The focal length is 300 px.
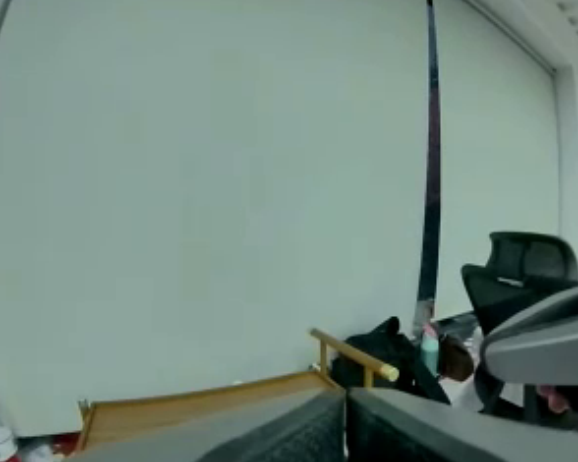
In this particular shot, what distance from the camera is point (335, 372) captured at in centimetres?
109.8

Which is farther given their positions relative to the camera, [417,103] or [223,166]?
[417,103]

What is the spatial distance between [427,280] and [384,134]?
714 millimetres

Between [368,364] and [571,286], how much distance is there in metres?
0.62

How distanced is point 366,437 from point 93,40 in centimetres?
107.5

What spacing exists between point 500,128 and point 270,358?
68.45 inches

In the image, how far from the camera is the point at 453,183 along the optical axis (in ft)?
4.24

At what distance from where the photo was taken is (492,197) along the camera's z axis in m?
1.43

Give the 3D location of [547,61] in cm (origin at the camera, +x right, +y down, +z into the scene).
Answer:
(202.0, -140.1, 164.7)

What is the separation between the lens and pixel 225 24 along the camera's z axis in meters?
0.86

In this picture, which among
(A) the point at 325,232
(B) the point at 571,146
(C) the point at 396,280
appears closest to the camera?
(A) the point at 325,232

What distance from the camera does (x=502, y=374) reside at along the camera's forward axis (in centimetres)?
13.9

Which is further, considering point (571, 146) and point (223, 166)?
point (571, 146)

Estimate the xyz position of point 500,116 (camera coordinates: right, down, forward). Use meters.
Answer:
(1.230, -0.694, 1.421)

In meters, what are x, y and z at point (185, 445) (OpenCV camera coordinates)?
(-0.028, 0.054, 0.065)

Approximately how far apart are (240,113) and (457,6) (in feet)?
4.62

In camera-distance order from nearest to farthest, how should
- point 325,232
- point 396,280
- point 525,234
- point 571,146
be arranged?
point 525,234 < point 325,232 < point 396,280 < point 571,146

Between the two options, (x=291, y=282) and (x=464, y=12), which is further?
(x=464, y=12)

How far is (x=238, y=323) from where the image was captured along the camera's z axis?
0.96m

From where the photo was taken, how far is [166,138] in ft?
2.74

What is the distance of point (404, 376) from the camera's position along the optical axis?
1.00 m

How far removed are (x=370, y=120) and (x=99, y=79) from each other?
0.94 metres

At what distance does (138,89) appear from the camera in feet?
2.59
